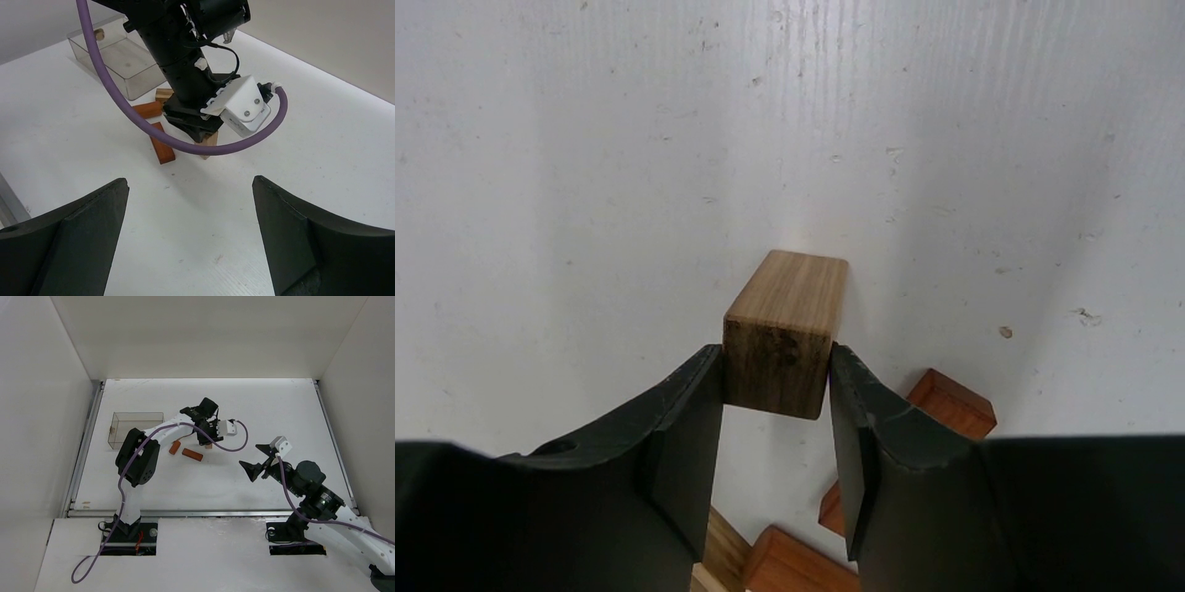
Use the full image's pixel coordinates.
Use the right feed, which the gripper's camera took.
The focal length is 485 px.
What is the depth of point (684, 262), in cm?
19.2
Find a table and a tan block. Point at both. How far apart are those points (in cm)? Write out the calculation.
Table: pixel (580, 160), depth ≈ 18.4 cm
Tan block: pixel (780, 333), depth ≈ 13.0 cm
Gap across the image ≈ 10.0 cm
Depth gap = 18.4 − 13.0 = 5.4 cm
Distance = √(gap across the image² + depth gap²) = √(10.0² + 5.4²) = 11.4 cm
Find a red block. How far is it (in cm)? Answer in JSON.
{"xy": [957, 405], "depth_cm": 18.0}
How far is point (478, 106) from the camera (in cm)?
18.3
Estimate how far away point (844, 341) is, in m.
0.193
